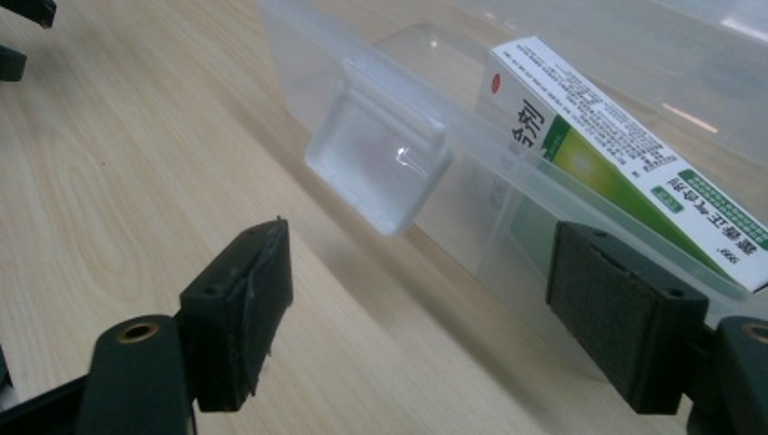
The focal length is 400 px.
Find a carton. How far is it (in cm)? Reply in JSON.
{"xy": [625, 153], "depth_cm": 14.8}
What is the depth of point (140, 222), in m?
0.246
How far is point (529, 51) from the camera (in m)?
0.183
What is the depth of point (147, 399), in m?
0.051
